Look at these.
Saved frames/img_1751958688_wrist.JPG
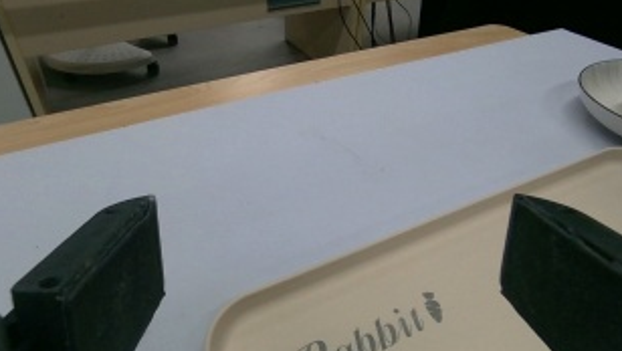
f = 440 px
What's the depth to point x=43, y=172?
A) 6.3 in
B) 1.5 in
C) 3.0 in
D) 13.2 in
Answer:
D
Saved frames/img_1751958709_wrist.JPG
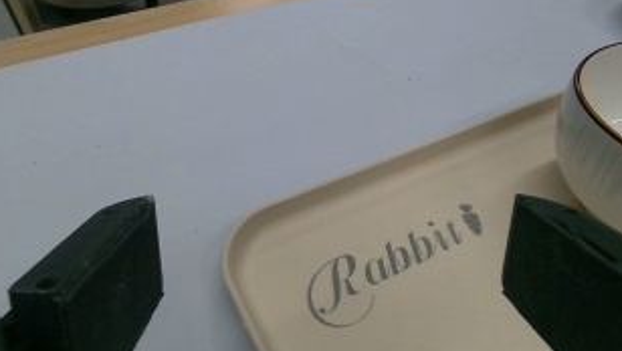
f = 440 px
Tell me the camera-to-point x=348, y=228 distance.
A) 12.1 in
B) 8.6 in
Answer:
B
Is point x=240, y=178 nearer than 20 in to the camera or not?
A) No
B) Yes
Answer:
B
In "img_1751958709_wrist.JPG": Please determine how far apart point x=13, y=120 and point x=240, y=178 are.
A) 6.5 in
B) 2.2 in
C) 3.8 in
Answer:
A
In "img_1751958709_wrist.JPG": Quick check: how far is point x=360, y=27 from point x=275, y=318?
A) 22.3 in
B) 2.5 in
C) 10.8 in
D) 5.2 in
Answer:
C
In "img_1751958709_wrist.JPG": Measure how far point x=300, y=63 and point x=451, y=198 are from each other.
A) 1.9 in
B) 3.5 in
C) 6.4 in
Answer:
C
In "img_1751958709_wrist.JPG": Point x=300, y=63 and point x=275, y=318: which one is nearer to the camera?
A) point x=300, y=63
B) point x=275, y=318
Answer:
B
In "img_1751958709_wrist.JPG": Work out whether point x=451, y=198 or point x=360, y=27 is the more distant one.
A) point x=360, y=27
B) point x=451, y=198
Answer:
A
